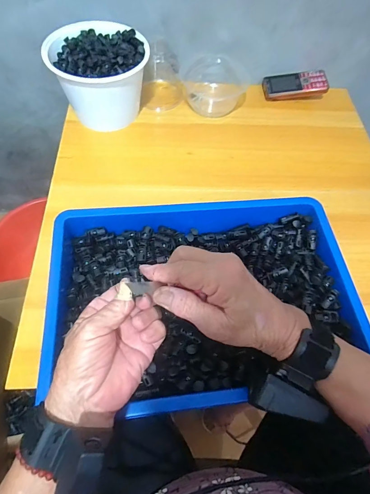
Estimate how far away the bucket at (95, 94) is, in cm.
55.2
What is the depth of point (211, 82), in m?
0.584
